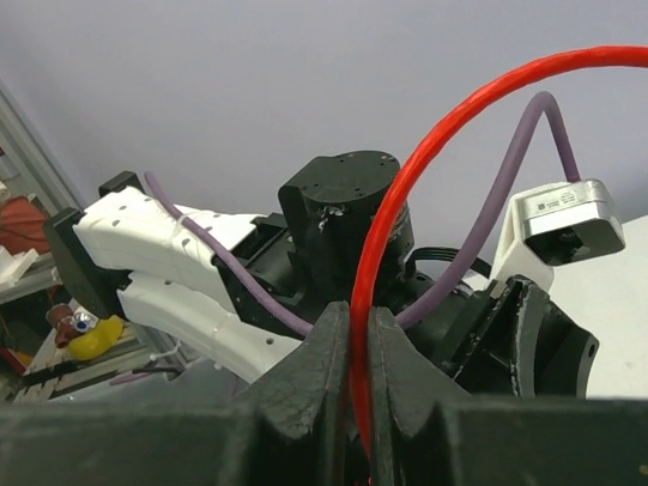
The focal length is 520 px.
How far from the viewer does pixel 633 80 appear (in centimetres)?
64.3

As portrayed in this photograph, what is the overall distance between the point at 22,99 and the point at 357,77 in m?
0.383

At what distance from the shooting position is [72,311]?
93.1cm

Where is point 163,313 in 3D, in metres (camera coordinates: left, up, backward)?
(0.147, -0.065, -0.493)

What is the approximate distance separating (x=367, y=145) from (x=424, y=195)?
108 millimetres

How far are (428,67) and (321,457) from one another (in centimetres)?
61.4

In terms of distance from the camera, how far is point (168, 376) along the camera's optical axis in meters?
0.777

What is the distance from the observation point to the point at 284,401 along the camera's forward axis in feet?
0.263

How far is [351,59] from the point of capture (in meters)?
0.614

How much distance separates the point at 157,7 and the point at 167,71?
0.066 m

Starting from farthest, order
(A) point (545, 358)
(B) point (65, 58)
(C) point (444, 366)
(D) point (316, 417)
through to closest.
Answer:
(B) point (65, 58) → (A) point (545, 358) → (C) point (444, 366) → (D) point (316, 417)

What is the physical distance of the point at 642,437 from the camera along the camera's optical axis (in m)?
0.030

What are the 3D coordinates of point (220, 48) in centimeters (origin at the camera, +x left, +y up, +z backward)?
(11.4, 21.9, -60.1)

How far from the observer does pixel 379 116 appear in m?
0.648

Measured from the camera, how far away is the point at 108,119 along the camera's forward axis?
63.3cm

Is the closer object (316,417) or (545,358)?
(316,417)

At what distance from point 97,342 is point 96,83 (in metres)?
0.456

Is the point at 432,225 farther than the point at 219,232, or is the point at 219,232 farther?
the point at 432,225

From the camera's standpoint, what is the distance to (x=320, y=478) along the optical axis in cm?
7.0

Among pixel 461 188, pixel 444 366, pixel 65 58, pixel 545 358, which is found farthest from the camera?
pixel 461 188

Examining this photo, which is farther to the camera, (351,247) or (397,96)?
(397,96)

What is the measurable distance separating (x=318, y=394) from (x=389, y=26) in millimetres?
588

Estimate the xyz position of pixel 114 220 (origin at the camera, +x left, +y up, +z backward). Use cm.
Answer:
(17.3, 1.8, -44.9)
